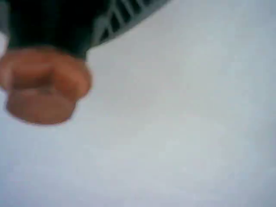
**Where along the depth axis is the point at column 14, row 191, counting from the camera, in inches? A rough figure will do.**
Approx. 7 inches

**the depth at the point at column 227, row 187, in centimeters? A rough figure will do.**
Approx. 18 centimeters

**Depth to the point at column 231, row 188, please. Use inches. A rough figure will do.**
Approx. 7 inches

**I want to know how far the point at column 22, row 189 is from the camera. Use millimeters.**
Approx. 186 millimeters

